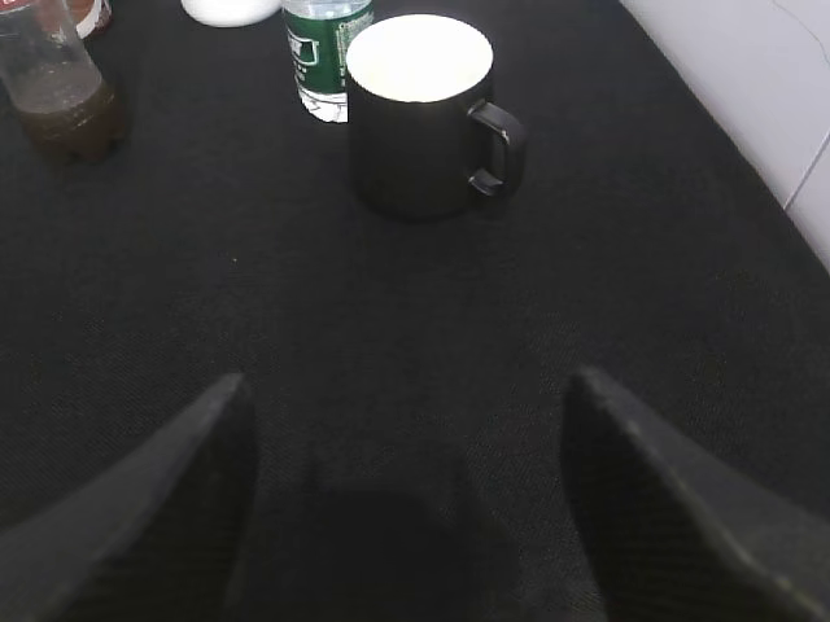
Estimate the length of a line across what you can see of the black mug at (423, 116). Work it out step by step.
Physical size ≈ 8.5 cm
Opposite edges: (348, 119), (511, 114)
Apparent size = sqrt((511 - 348)^2 + (119 - 114)^2) = 163 px
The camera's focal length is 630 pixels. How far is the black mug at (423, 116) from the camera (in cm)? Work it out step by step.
Distance = focal length * physical size / apparent size = 630 * 8.5 / 163 = 32.9 cm
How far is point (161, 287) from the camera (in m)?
0.34
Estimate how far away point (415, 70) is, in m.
0.32
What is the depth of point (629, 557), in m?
0.09
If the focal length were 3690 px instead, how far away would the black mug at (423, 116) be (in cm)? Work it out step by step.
Distance = focal length * physical size / apparent size = 3690 * 8.5 / 163 = 192.4 cm
